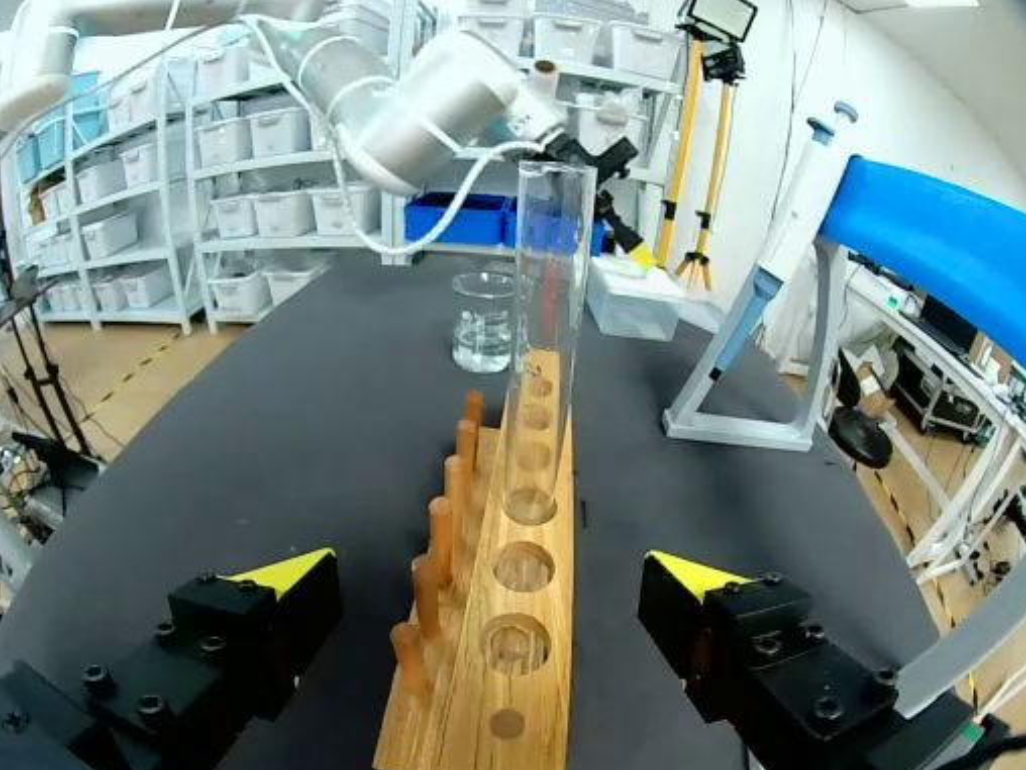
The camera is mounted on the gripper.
Looking at the picture, what's the actual width of the test tube at (554, 209), in mm?
18 mm wide.

what is distance of the test tube at (554, 209) to the camera
(in mm)
I'd say 97 mm.

I'd like the distance from the camera to the small white box at (285, 213). (in mm)
Maybe 1694 mm.

